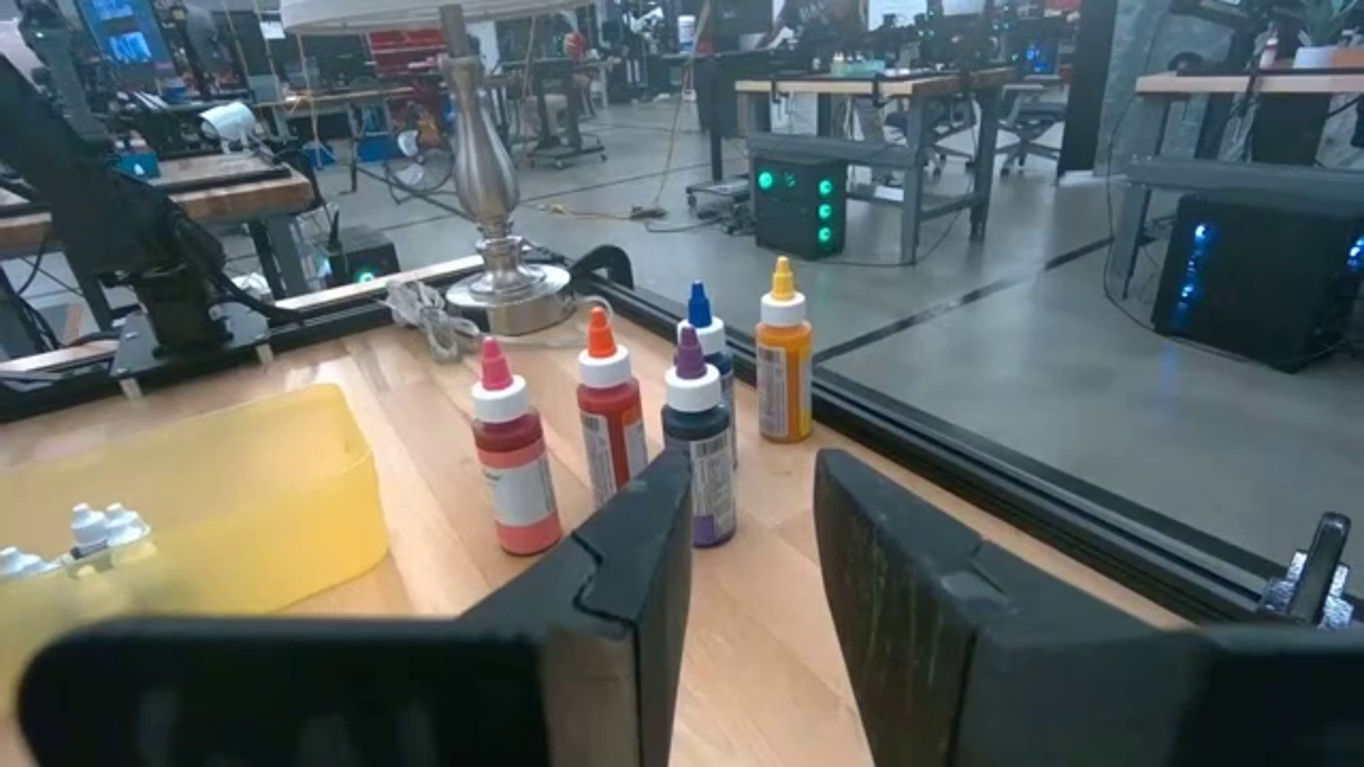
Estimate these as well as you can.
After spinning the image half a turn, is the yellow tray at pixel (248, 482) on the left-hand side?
no
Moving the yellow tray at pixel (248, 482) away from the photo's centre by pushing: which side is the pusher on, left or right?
right
